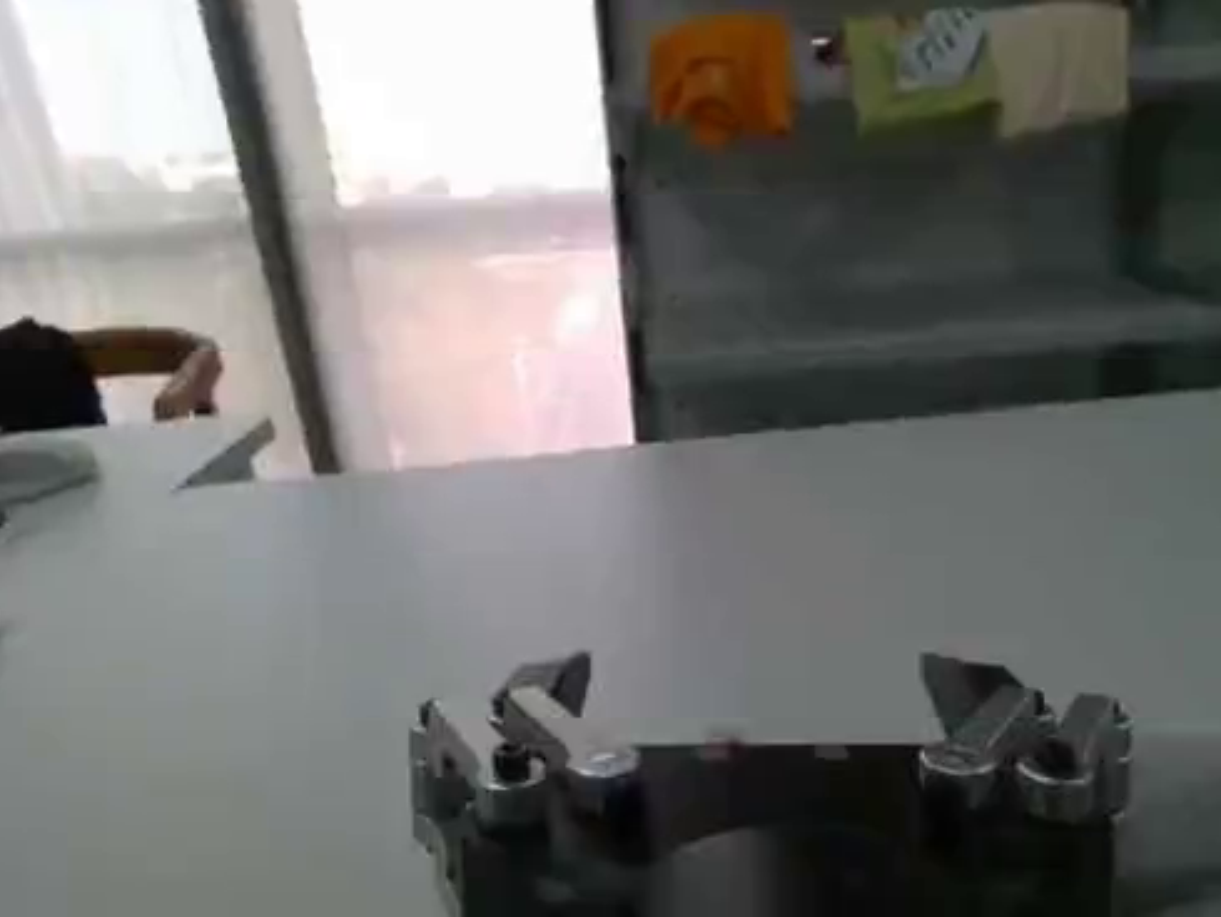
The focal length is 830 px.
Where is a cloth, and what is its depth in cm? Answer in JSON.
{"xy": [718, 61], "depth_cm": 102.7}
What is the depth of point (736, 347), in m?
1.190
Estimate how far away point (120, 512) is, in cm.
56.6
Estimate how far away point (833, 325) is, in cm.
127.2
